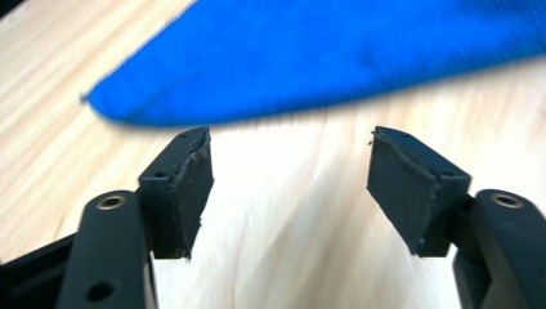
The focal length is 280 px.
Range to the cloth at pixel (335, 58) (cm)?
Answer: 17.7 cm
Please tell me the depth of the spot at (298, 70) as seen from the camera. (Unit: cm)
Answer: 17.8 cm
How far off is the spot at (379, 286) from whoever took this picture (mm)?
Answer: 120 mm
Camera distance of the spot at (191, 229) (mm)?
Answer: 82 mm
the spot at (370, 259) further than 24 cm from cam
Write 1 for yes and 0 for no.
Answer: 0
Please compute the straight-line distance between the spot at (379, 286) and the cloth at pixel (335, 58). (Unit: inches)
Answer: 5.2 in
